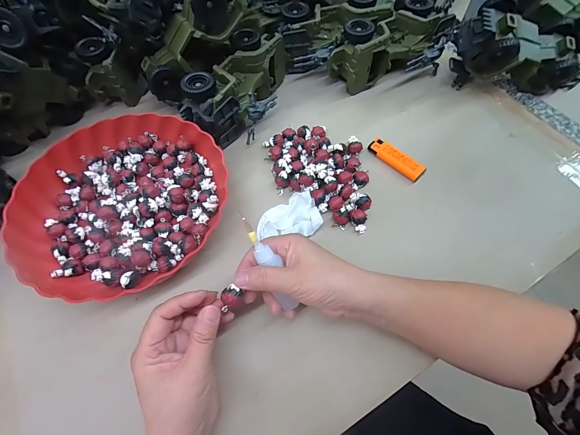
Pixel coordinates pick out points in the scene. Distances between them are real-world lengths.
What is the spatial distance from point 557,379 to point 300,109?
0.425 m

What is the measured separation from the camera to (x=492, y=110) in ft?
1.461

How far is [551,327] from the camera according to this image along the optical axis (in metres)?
0.245

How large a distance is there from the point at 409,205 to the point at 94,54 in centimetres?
50.2

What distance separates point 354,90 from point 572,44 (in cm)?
31.9

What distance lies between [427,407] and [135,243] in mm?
441

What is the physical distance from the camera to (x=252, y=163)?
1.330 ft

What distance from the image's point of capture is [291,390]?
0.282 m

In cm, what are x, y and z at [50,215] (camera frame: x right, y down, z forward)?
(-29.7, -0.3, 36.2)

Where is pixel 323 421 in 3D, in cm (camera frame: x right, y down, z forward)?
(3.1, 18.9, 27.0)

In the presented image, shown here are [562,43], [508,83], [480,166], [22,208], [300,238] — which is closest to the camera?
[300,238]

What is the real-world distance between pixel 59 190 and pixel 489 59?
1.991ft

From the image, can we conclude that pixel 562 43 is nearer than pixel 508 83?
Yes

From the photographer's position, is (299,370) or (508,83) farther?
(508,83)

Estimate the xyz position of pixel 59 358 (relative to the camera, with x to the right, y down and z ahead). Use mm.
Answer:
(-239, 146, 303)

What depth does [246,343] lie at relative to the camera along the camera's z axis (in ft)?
0.958

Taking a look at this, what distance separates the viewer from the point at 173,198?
13.86 inches

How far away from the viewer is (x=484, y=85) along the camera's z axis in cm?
47.7

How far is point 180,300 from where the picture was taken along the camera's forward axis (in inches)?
9.49

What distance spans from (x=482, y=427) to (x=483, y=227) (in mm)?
278

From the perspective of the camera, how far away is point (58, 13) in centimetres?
49.1

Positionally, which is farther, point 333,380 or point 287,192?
point 287,192

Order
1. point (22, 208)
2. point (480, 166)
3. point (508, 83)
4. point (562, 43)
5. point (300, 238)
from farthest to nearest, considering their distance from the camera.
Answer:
point (508, 83)
point (562, 43)
point (480, 166)
point (22, 208)
point (300, 238)
